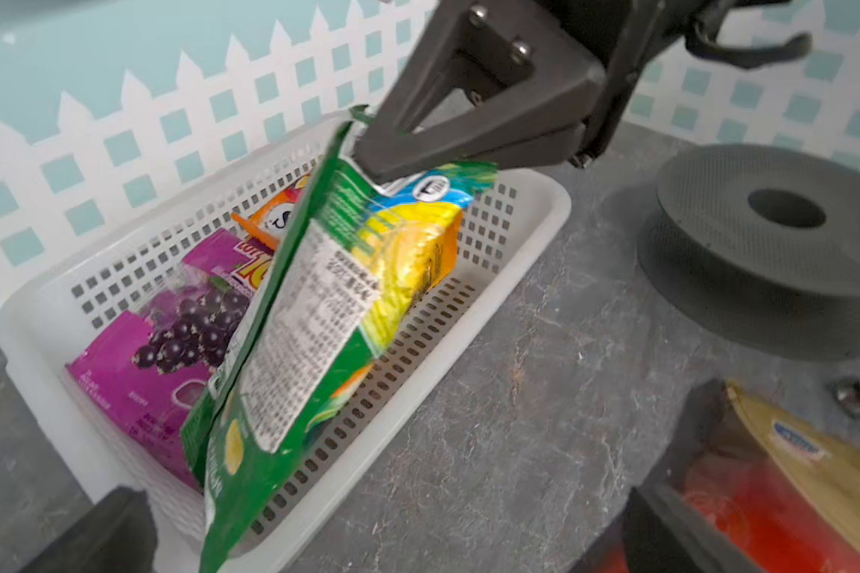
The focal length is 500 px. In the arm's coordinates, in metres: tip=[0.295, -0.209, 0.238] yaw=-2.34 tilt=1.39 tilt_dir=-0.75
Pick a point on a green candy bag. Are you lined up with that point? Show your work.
Green candy bag: pixel (312, 328)
Going straight down, the gripper lands: below the image
Offset right in the image ≈ -0.023 m
Offset up in the image ≈ 0.064 m
Image right, in the arm's axes = (cos(yaw), sin(yaw)) = (cos(-2.34), sin(-2.34)) = (-0.696, -0.718)
Image up, in the arm's axes = (-sin(yaw), cos(yaw)) = (0.718, -0.696)
Move = offset right * image right + offset up * image up = -0.023 * (-0.696, -0.718) + 0.064 * (0.718, -0.696) = (0.062, -0.028) m
Goal = tip + move = (0.295, -0.209) + (0.062, -0.028) = (0.357, -0.237) m
Length of the move = sqrt(0.062^2 + (-0.028)^2) = 0.068 m
Lined up (within 0.02 m)? 0.068 >= 0.02, so no
